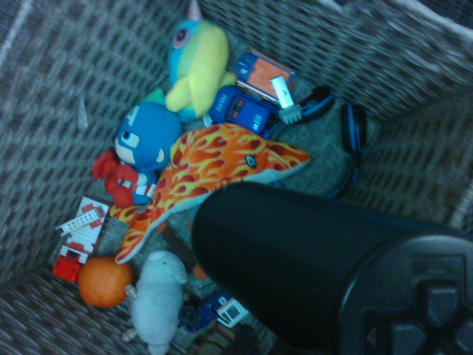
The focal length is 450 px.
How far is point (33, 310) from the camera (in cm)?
59.3
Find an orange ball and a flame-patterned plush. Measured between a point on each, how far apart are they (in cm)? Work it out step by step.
Orange ball: at (104, 281), depth ≈ 64.1 cm
Flame-patterned plush: at (215, 166), depth ≈ 60.4 cm
Offset in the image plane ≈ 22.7 cm
Depth offset = 64.1 - 60.4 = 3.7 cm
Straight-line distance = sqrt(offset in the image plane^2 + depth offset^2) = sqrt(22.7^2 + 3.7^2) = 23.0 cm
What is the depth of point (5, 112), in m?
0.42
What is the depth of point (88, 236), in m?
0.68
